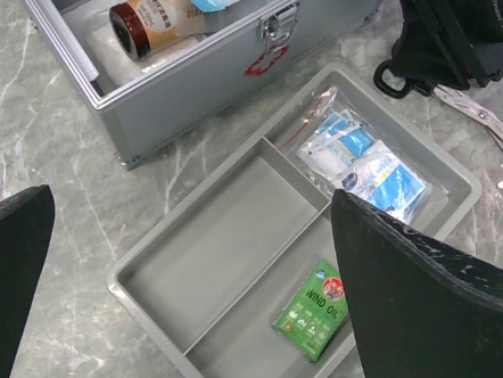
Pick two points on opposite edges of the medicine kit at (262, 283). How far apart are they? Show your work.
True span: about 23.6 cm
Edge pixels: (175, 365), (423, 133)
Apparent span = sqrt((423 - 175)^2 + (365 - 133)^2) = 340 px
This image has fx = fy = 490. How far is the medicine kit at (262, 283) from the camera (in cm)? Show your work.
Depth = focal length * true span / apparent span = 490 * 23.6 / 340 = 34.0 cm
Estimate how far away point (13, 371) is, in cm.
33.0
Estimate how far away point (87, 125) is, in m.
0.391
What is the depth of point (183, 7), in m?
0.363
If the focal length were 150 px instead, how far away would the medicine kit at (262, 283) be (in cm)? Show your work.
Depth = focal length * true span / apparent span = 150 * 23.6 / 340 = 10.4 cm
